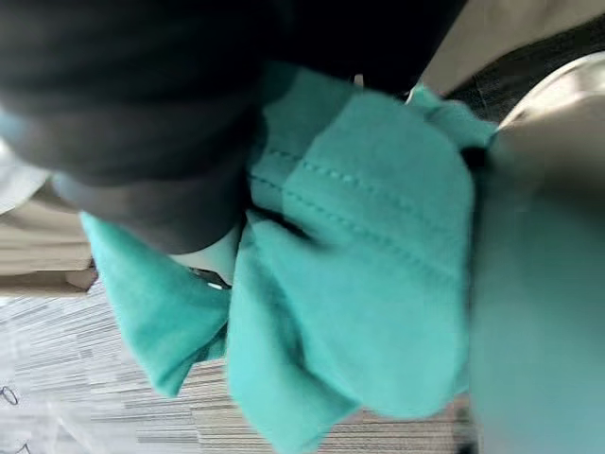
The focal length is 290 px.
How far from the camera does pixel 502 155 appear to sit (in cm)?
7.7

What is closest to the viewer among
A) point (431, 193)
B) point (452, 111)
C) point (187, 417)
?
point (431, 193)

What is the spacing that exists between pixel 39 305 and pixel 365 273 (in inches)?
55.70

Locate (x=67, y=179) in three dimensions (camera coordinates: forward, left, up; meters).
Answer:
(0.067, 0.054, 0.014)

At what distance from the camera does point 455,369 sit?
0.252ft

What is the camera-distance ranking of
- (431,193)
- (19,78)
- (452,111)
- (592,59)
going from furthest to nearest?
(592,59) > (452,111) > (431,193) > (19,78)

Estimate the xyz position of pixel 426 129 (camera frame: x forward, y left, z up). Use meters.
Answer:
(0.073, -0.034, 0.028)

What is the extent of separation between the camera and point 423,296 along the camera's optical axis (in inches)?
2.83

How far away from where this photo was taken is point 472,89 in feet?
1.510

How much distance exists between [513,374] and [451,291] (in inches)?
0.89

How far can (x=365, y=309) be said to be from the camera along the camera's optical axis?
77mm

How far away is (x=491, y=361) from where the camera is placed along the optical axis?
7.1 centimetres

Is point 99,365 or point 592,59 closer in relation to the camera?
point 592,59

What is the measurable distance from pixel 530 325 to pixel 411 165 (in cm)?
4.4

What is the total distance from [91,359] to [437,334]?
1158 millimetres

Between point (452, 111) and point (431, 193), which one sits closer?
point (431, 193)

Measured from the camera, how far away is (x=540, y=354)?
0.197 ft

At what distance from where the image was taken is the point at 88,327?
922mm

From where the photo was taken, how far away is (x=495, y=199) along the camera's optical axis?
72mm

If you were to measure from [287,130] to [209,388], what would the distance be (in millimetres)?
778

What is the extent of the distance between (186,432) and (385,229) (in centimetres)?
89.6

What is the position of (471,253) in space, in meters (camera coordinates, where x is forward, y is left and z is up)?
(0.072, -0.044, -0.004)

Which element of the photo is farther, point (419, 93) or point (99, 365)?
point (99, 365)
